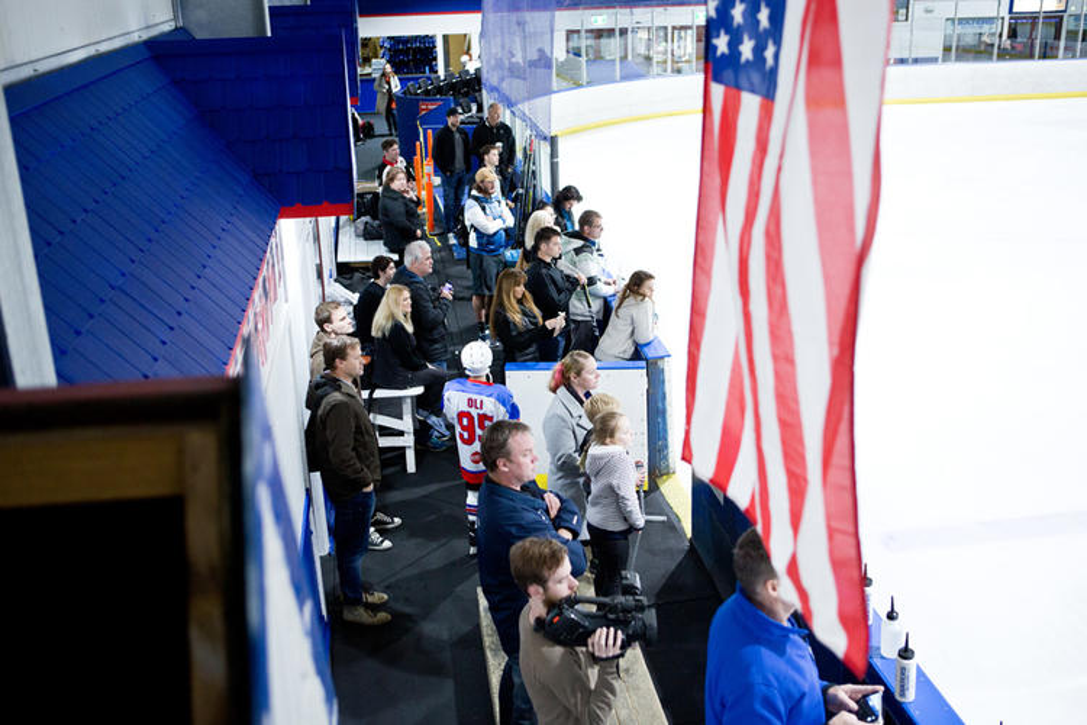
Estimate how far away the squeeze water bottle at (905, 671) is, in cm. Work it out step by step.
Edges: (906, 632), (903, 702)
Real span ≈ 26.2 cm
Span in pixels = √((906 − 903)² + (702 − 632)²) = 70 px
Focal length ≈ 970 px
Distance from the camera = focal length × real span / span in pixels = 970 × 26.2 / 70 = 363.1 cm
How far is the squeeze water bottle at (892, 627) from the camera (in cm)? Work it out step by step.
Edges: (893, 596), (889, 658)
Real span ≈ 24.4 cm
Span in pixels = √((893 − 889)² + (658 − 596)²) = 62 px
Distance from the camera = focal length × real span / span in pixels = 970 × 24.4 / 62 = 381.7 cm
